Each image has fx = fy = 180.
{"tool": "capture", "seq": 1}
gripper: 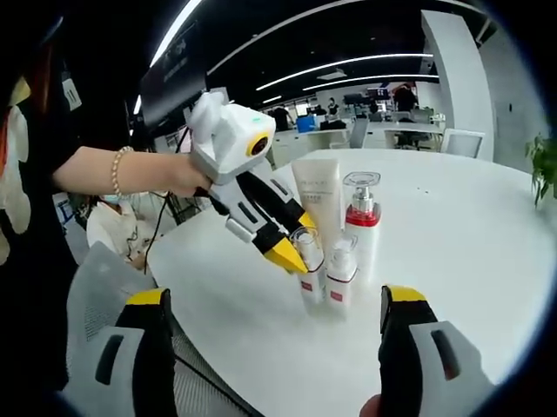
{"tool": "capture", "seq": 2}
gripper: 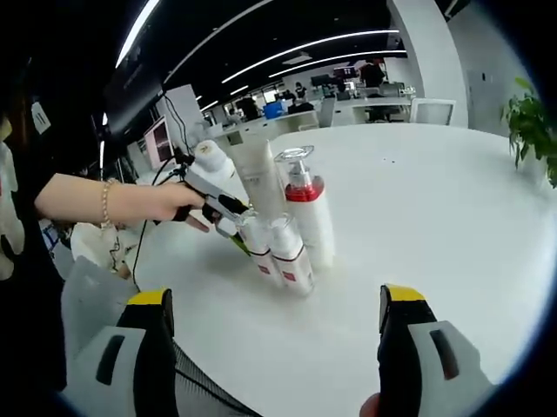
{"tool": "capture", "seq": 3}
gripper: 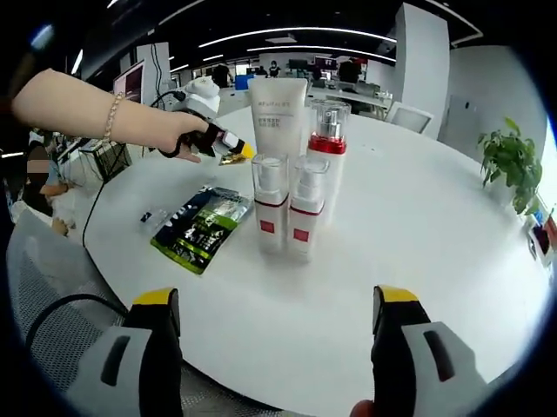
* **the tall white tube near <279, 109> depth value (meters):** 0.161
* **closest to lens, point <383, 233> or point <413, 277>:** point <413, 277>
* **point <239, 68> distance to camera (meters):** 4.418
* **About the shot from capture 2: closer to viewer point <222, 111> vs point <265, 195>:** point <265, 195>
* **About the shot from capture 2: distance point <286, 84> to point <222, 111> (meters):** 2.011
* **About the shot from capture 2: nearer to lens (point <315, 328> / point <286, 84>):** point <315, 328>
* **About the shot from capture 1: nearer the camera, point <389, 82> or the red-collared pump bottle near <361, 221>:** red-collared pump bottle near <361, 221>
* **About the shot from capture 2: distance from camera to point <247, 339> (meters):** 0.187
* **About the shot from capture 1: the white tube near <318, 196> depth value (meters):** 0.207
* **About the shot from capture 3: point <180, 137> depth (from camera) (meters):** 0.266
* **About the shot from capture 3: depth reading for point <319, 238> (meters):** 0.237
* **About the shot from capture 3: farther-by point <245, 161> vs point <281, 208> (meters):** 0.248
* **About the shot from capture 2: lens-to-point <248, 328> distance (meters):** 0.201
